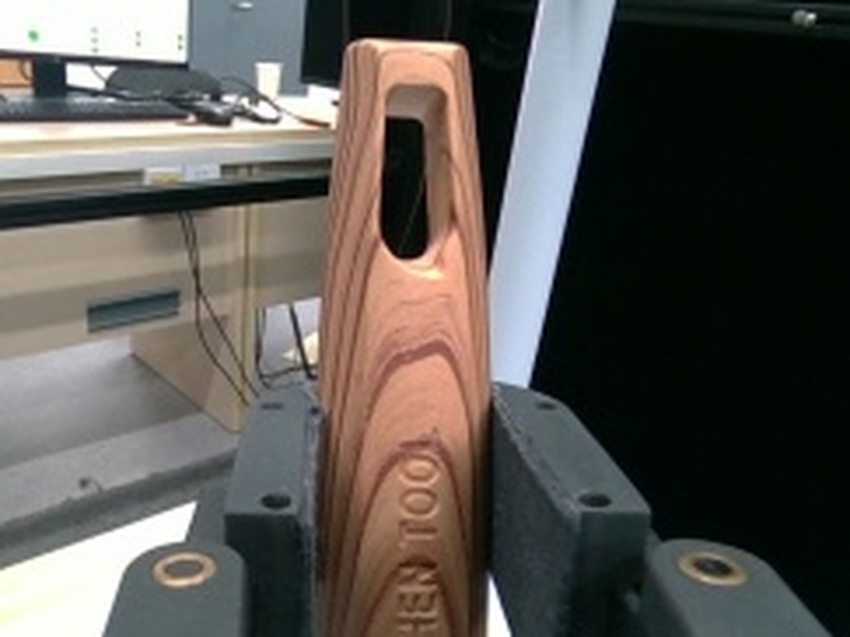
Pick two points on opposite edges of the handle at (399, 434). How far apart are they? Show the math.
Real size ≈ 2.1 cm
Opposite edges: (327, 434), (487, 434)
Apparent size = 487 - 327 = 160 px
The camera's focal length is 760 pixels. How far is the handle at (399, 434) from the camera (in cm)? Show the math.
Distance from the camera = focal length · real size / apparent size = 760 · 2.1 / 160 = 10.0 cm
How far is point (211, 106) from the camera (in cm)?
171.8
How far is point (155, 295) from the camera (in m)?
1.647
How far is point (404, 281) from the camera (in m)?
0.096
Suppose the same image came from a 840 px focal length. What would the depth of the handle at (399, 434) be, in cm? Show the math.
Distance from the camera = focal length · real size / apparent size = 840 · 2.1 / 160 = 11.0 cm
